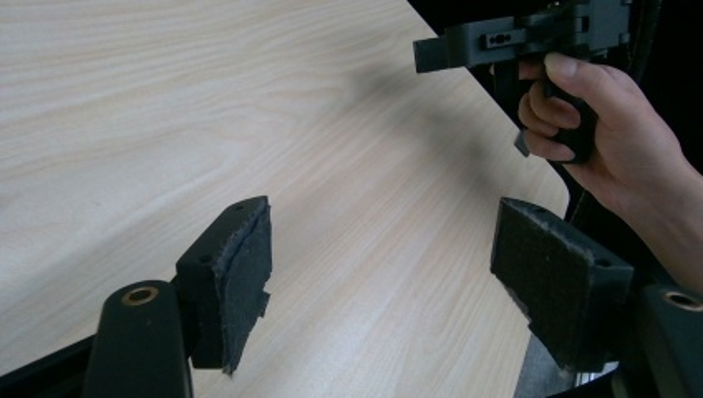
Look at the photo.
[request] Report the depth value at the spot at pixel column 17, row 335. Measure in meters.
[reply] 0.126 m.
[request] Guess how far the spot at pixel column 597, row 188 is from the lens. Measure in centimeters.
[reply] 28.2 cm.
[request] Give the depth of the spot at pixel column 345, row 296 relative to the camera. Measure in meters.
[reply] 0.203 m.
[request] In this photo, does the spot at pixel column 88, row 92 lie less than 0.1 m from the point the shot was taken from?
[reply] No.
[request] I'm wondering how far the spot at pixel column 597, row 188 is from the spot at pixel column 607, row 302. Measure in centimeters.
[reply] 26.0 cm.
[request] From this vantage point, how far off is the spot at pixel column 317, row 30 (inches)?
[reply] 12.0 in.
